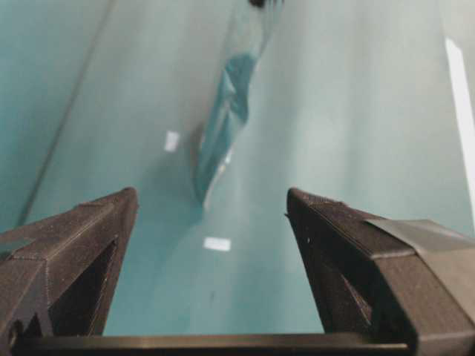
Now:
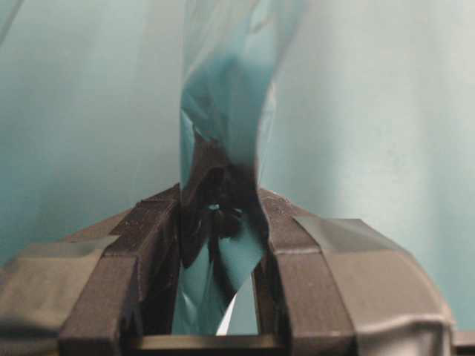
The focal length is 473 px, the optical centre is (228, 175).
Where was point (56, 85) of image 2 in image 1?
[164, 86]
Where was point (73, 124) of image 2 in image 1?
[172, 106]
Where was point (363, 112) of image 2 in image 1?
[318, 116]
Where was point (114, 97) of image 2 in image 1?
[192, 95]
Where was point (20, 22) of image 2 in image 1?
[144, 51]
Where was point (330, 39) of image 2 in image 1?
[306, 77]
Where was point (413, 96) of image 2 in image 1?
[345, 111]
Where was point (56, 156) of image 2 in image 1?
[164, 119]
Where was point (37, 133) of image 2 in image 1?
[155, 108]
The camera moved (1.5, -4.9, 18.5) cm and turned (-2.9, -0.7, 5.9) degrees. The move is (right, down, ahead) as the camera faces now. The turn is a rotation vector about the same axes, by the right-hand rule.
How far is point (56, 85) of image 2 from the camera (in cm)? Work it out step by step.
Match in image 1: (164, 86)
Lens distortion: small
With the camera's turn undone = (164, 86) rotated by (2.9, 0.7, -5.9) degrees = (159, 68)
Shift in x = 159 - 56 = 103 px
Pixels from centre = 159 - 228 = -69 px
Depth = (focal length · move right - pixels from centre · move ahead) / shift = (473 · 1.5 - (-69) · 18.5) / 103 = (709.5 - (-1276.5)) / 103 = 1986 / 103 = 19.3 cm
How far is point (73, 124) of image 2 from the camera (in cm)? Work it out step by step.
Match in image 1: (172, 106)
Lens distortion: small
With the camera's turn undone = (172, 106) rotated by (2.9, 0.7, -5.9) degrees = (169, 87)
Shift in x = 169 - 73 = 96 px
Pixels from centre = 169 - 228 = -59 px
Depth = (focal length · move right - pixels from centre · move ahead) / shift = (473 · 1.5 - (-59) · 18.5) / 96 = (709.5 - (-1091.5)) / 96 = 1801 / 96 = 18.8 cm
